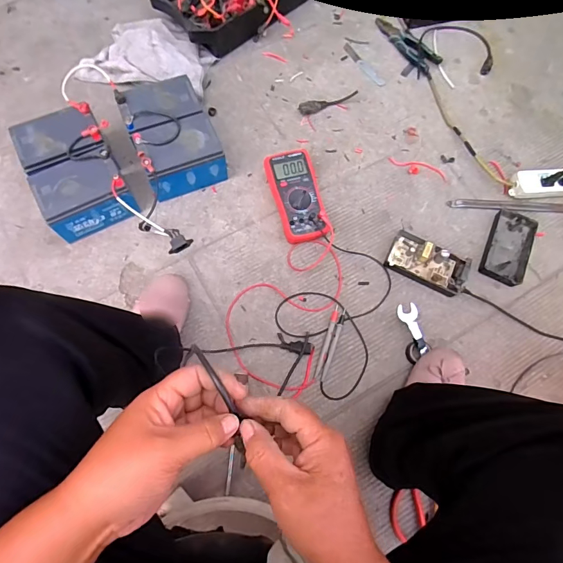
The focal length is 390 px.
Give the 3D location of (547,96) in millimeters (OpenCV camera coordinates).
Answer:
(647, -449, 947)

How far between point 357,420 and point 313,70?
2.573ft

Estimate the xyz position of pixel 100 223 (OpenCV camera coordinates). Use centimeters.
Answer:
(-34.7, -11.2, 74.8)

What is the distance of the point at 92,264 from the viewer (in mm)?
746

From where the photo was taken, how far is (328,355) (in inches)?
28.01

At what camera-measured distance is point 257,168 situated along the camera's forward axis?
32.78 inches

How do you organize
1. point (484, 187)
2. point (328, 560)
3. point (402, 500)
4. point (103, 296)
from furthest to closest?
point (484, 187) > point (103, 296) > point (402, 500) > point (328, 560)

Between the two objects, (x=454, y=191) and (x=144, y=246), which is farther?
(x=454, y=191)

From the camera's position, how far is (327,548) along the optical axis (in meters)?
0.25

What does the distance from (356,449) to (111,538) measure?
48.8 centimetres

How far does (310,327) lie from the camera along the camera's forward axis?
0.73 meters

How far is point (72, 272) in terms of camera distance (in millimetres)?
739

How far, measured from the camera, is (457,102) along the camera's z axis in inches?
36.16

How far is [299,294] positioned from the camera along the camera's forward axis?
2.469ft

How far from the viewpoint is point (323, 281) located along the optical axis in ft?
2.50

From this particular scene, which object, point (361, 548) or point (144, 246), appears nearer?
point (361, 548)

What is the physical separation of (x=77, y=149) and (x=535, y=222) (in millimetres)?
900

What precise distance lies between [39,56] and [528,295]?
1192 millimetres

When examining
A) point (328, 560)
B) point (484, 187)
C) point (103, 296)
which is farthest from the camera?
point (484, 187)

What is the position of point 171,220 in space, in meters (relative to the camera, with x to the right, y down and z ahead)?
(-0.221, -0.124, 0.785)

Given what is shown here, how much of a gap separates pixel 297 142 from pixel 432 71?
39.4cm

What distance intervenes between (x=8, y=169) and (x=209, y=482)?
0.73 m

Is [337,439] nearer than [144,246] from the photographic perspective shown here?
Yes
